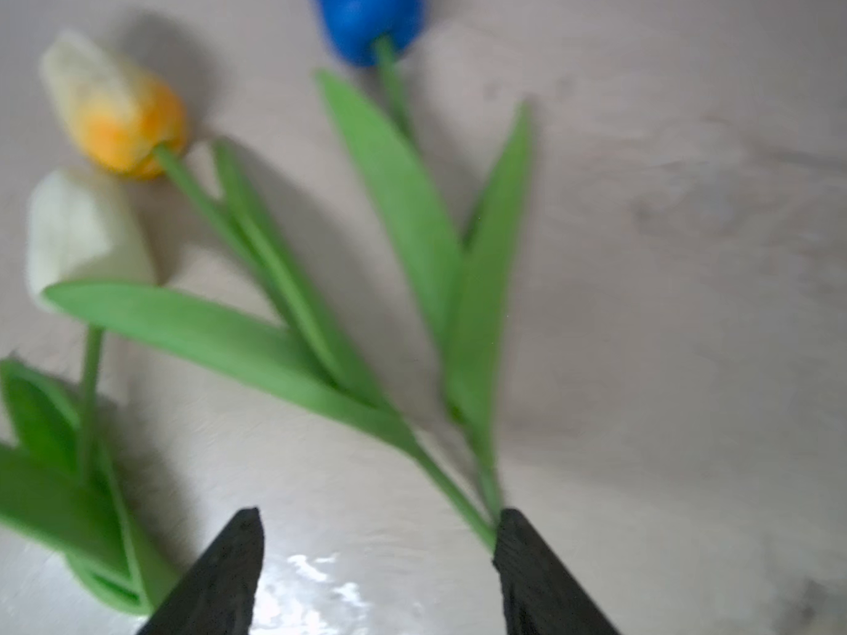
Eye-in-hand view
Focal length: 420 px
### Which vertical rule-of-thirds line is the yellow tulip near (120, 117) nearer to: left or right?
Left.

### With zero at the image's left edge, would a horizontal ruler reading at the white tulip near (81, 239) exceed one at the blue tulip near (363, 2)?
No.

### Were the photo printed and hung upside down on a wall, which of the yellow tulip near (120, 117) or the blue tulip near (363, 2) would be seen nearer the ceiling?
The yellow tulip.

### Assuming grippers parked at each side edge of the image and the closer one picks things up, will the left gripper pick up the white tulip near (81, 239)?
Yes.

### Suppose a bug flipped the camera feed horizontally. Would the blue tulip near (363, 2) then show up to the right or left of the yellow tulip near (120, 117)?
Left.

